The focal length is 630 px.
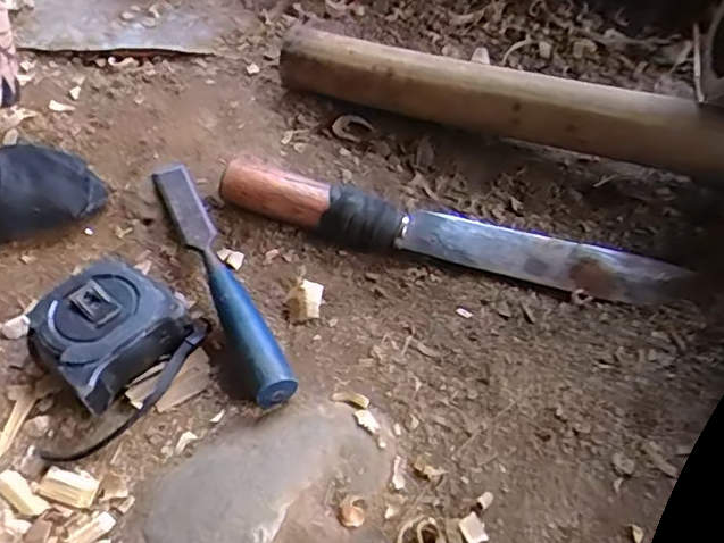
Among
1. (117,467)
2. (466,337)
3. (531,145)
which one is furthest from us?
(531,145)

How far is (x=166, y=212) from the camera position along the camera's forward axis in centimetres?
47.6

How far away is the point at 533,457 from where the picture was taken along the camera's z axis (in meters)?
0.38

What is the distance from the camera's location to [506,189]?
1.678ft

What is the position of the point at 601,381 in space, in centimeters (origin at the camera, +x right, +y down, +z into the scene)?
(15.6, 7.1, 41.3)

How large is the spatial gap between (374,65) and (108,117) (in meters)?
0.24

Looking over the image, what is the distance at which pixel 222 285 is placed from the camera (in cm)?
41.6

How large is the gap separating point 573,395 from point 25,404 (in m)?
0.34

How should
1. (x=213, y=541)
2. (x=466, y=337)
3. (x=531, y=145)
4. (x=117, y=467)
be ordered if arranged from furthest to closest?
1. (x=531, y=145)
2. (x=466, y=337)
3. (x=117, y=467)
4. (x=213, y=541)

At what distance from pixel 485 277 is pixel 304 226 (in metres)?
0.14

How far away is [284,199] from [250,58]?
0.21 m

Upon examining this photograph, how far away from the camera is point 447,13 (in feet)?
2.13

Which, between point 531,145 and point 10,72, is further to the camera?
point 531,145

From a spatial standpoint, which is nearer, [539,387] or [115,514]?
[115,514]

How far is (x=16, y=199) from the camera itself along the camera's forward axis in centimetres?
46.2

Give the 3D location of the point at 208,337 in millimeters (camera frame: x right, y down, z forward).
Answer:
(-102, 44, 423)

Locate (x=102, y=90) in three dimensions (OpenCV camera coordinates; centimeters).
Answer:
(-23.7, -16.6, 58.0)

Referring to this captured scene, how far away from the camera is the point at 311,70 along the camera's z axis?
53.5 centimetres

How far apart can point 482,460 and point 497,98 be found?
272 millimetres

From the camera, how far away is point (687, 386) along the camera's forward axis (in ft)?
1.34

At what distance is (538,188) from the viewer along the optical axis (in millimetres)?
518

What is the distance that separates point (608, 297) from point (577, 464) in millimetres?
130

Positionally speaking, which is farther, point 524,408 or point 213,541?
point 524,408
